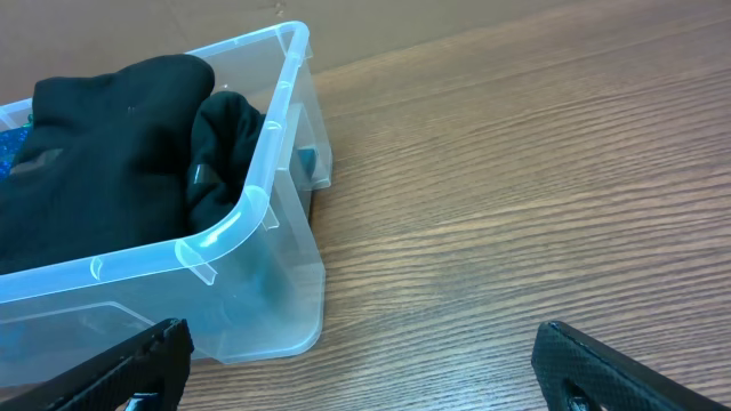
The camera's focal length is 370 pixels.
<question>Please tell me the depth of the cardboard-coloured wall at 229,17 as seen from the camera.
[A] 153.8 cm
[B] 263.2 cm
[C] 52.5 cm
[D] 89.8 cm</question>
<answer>C</answer>
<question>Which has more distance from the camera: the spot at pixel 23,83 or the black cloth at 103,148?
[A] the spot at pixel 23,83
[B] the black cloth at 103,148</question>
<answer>A</answer>
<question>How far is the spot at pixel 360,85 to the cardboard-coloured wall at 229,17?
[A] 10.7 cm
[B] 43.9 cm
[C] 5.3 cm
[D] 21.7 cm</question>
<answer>D</answer>
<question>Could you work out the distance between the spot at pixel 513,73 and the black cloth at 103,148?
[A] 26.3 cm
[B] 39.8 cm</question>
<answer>B</answer>
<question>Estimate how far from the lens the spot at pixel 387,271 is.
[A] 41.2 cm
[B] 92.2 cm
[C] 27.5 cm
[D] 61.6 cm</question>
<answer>C</answer>
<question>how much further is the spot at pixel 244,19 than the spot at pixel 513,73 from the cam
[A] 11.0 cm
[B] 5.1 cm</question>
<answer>A</answer>
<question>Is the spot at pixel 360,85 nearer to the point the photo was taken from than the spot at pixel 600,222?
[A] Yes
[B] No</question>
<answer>B</answer>
